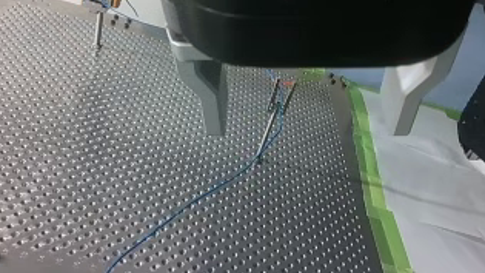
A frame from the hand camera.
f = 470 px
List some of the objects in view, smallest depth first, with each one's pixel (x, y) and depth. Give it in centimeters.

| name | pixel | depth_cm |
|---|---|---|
| metal rod stand | [97, 37] | 94.1 |
| green tape | [316, 74] | 114.5 |

